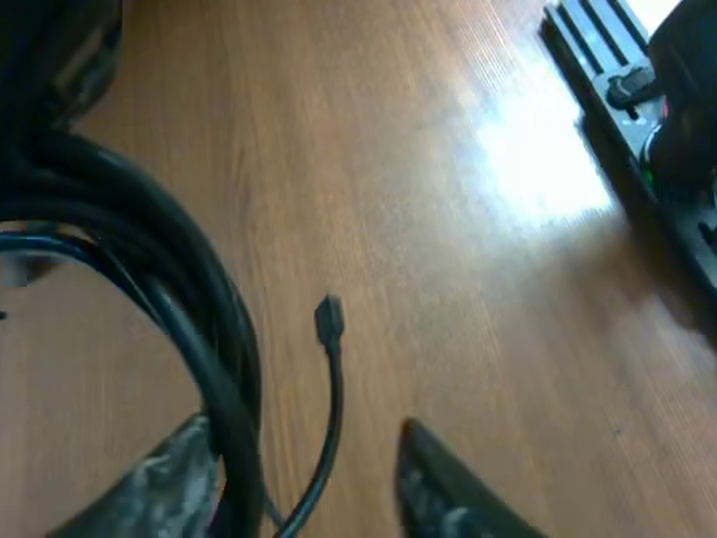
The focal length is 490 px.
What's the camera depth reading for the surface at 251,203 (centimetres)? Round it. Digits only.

48

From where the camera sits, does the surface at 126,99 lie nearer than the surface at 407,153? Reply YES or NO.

NO

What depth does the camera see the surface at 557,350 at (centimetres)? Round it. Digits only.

38

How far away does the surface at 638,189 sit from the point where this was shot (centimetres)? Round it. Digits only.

41

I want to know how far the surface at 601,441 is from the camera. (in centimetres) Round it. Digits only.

35

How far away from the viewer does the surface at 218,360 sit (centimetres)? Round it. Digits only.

10

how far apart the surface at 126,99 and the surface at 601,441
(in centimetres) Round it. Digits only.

61

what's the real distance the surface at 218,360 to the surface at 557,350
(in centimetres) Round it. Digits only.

33

